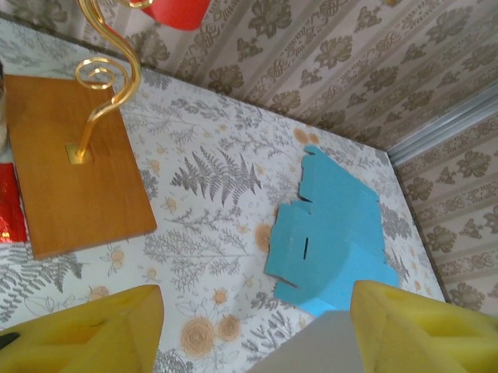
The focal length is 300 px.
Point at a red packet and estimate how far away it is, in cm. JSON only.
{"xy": [9, 203], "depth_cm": 28.3}
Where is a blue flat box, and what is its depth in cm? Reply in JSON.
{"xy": [334, 233], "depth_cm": 52.7}
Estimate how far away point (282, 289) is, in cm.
43.1
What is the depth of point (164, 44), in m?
0.463
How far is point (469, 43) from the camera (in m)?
0.553
